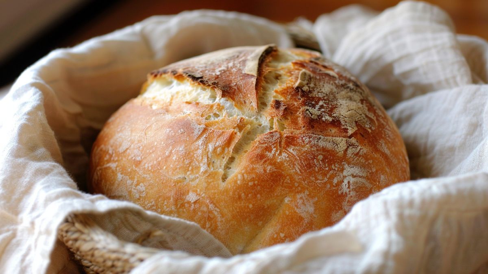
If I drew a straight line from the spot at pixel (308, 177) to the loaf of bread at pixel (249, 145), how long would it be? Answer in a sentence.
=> Between the spot at pixel (308, 177) and the loaf of bread at pixel (249, 145), the distance is 4.2 cm.
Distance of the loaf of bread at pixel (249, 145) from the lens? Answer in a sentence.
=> The distance between the lens and the loaf of bread at pixel (249, 145) is 43.4 cm.
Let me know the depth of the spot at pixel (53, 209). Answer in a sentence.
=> Along the camera's viewing axis, the spot at pixel (53, 209) is 38.3 cm out.
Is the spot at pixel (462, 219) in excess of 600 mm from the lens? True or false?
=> false
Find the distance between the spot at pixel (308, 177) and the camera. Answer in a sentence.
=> The spot at pixel (308, 177) lies at roughly 42.2 cm from the camera.
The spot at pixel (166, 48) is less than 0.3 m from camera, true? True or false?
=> false
